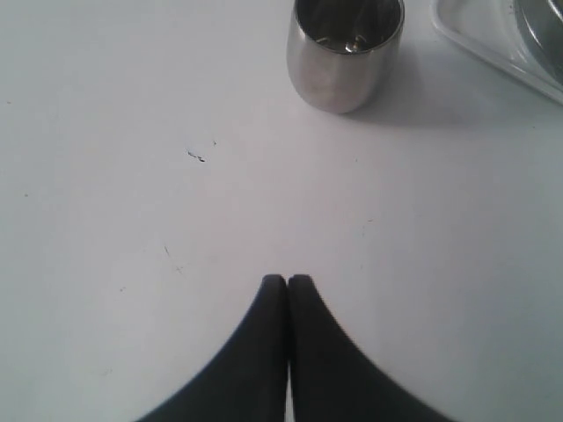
1. Say the depth of the surface at (100, 408).
About 244 mm.
2. More than 150 mm between the camera and the surface at (522, 140)? Reply YES or NO.
YES.
3. depth of the surface at (221, 338)
About 259 mm.
4. depth check: the surface at (151, 372) vs the surface at (190, 150), which is farther
The surface at (190, 150).
5. I need the actual distance from the surface at (151, 372) to the surface at (221, 338), not the on-screen one.
About 43 mm.
